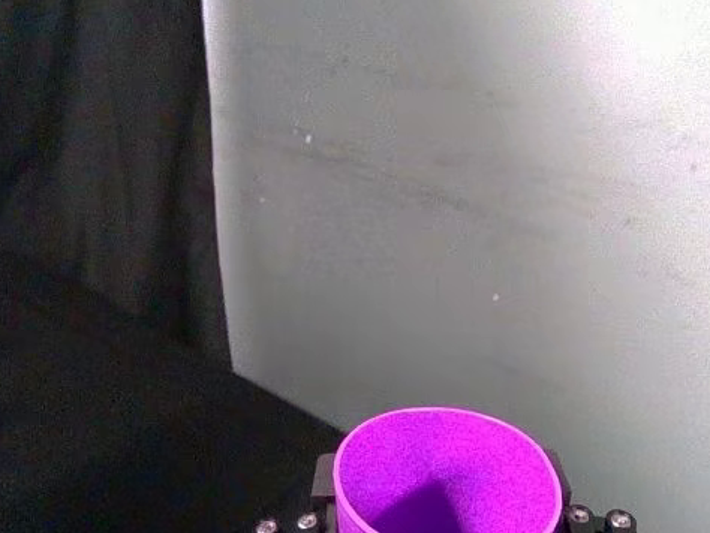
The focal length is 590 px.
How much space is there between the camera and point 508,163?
684mm

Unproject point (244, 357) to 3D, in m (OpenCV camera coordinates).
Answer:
(-0.197, 0.163, 1.082)

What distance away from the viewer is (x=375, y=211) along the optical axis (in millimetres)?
818

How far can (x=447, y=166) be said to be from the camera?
733 millimetres

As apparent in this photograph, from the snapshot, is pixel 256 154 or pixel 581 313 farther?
pixel 256 154

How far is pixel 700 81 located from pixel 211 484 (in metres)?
0.572

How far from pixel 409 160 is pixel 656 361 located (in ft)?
1.257

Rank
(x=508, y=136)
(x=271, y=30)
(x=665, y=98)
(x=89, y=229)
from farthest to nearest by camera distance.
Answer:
(x=89, y=229)
(x=271, y=30)
(x=508, y=136)
(x=665, y=98)

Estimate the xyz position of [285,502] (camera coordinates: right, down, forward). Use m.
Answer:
(-0.052, 0.180, 0.455)

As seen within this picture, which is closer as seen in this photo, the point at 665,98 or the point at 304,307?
the point at 665,98

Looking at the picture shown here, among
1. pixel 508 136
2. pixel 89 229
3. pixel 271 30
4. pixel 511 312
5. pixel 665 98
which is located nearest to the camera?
pixel 665 98

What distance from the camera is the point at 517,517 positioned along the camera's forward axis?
146 millimetres

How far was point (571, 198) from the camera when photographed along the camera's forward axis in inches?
25.56

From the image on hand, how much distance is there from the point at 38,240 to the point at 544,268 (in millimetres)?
706

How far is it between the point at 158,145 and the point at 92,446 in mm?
515

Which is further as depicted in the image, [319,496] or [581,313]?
[581,313]

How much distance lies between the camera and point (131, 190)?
3.010 ft

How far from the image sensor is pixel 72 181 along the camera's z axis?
87.9 centimetres

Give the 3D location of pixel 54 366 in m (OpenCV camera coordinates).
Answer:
(-0.293, 0.097, 0.597)

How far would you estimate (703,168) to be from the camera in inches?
22.14

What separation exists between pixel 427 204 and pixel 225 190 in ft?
1.261

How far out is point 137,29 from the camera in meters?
0.837

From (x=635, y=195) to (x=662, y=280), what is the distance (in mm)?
97
